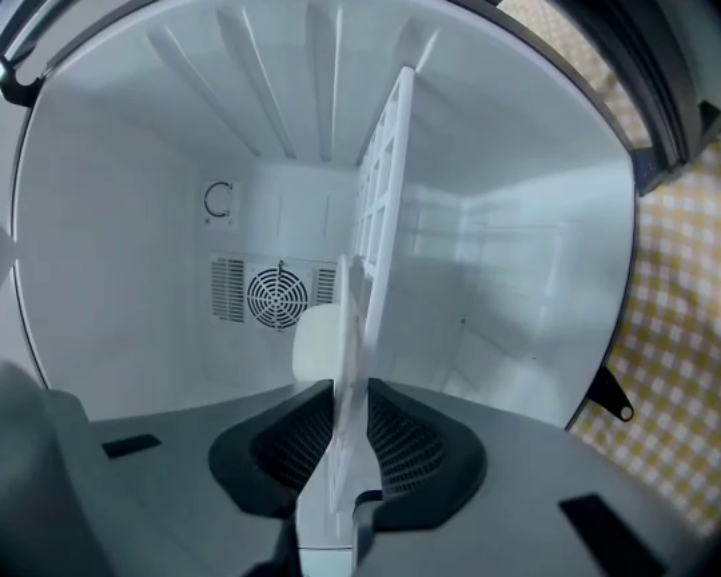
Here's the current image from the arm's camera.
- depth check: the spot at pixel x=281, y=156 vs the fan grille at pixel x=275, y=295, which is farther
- the fan grille at pixel x=275, y=295
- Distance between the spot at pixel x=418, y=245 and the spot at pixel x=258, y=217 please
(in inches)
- 8.3 in
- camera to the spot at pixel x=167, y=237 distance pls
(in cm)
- 17.3 cm
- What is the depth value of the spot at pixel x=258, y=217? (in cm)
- 22.5 cm
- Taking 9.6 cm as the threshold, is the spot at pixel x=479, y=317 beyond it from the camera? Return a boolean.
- true
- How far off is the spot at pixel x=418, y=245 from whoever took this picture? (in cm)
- 26.3 cm
